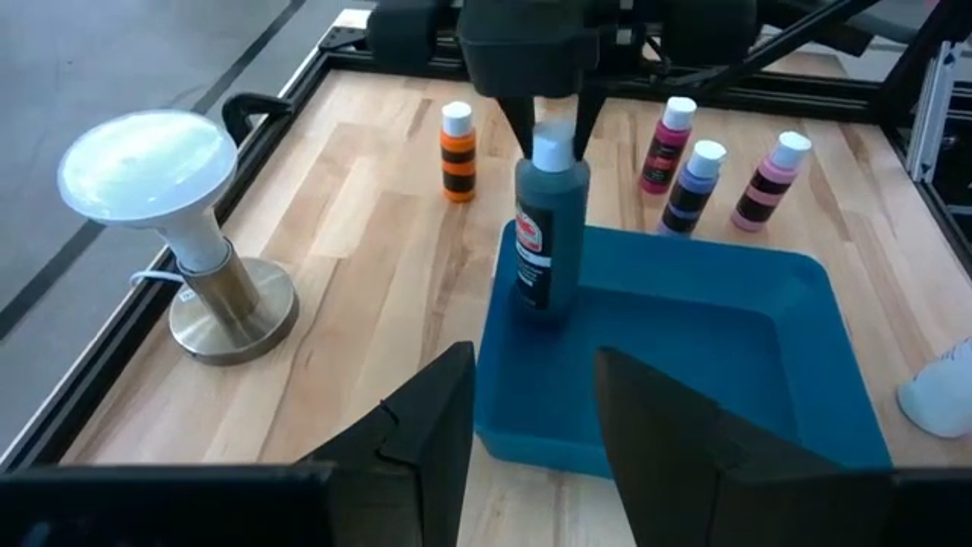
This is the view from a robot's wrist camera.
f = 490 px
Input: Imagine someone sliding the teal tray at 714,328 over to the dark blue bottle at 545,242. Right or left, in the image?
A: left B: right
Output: A
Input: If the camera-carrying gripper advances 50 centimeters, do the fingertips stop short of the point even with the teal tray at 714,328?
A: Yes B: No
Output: B
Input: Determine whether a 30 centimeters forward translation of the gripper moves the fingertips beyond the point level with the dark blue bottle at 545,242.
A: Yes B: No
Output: A
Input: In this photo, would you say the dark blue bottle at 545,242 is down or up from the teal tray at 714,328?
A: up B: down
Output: A
